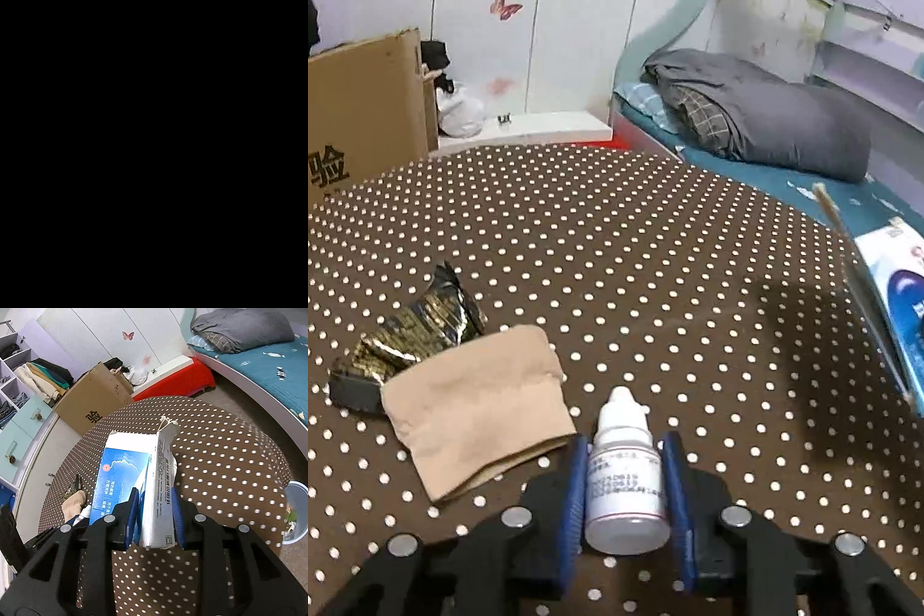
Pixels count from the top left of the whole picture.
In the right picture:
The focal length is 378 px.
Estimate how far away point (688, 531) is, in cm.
7.6
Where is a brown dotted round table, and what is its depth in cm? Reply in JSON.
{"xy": [620, 284], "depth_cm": 19.2}
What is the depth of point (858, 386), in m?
0.171
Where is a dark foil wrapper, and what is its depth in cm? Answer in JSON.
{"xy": [418, 333], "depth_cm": 13.4}
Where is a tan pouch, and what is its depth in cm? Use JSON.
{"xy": [479, 400], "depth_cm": 12.0}
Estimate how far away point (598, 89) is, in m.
1.347
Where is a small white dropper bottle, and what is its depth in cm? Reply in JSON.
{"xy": [626, 493], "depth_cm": 9.8}
